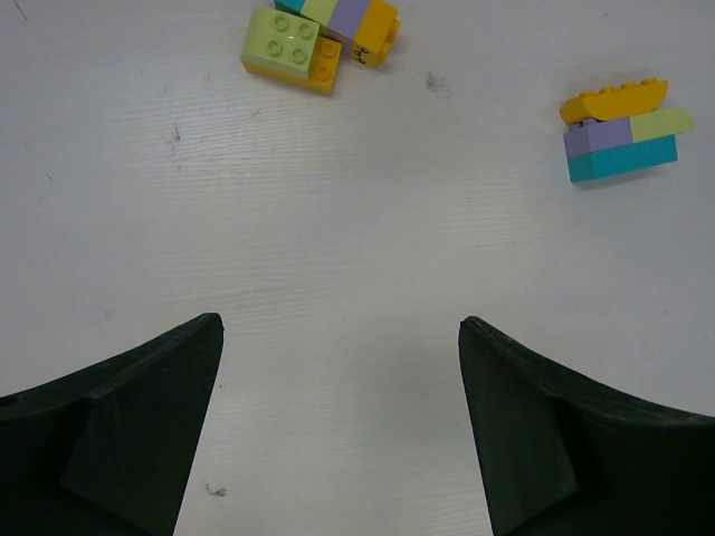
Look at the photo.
jaw tip to the lime green brick at pixel (282, 39) distance:
8.3 inches
fingers to the cyan lego at pixel (634, 156) forward along the gripper's pointing direction:
7.0 inches
axial distance tip to the orange lego at pixel (634, 99):
8.1 inches
the cyan lego at pixel (634, 156) horizontal offset from tool tip:
8.0 inches to the right
L/R offset from the gripper to the orange lego at pixel (634, 99):
7.9 inches to the right
